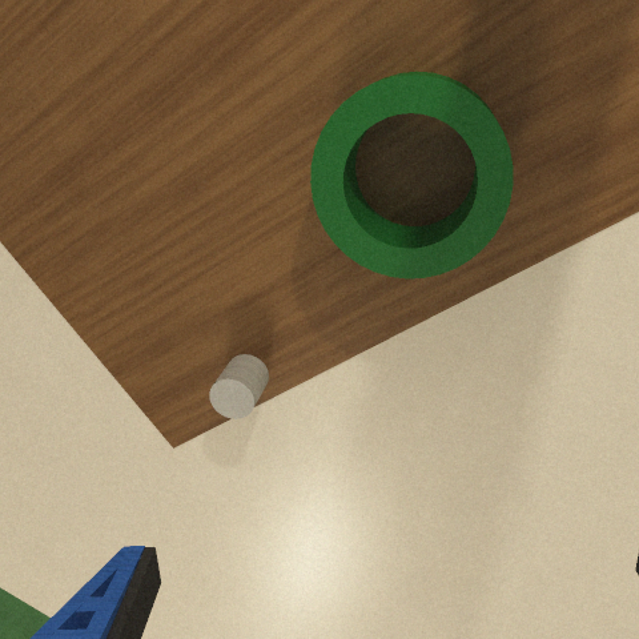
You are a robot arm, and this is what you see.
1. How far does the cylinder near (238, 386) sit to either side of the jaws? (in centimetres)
Measured sideways from the fingers, the position of the cylinder near (238, 386) is 8.6 centimetres to the left.
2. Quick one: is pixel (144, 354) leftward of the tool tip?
Yes.
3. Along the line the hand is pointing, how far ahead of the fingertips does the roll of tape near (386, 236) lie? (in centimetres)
The approach depth from the fingertips to the roll of tape near (386, 236) is about 26.3 centimetres.
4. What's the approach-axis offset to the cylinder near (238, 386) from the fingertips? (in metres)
The approach-axis offset between the TCP and the cylinder near (238, 386) is 0.283 metres.
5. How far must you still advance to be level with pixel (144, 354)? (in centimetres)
In the gripper's forward direction, the gap from the tips to pixel (144, 354) measures 33.6 centimetres.
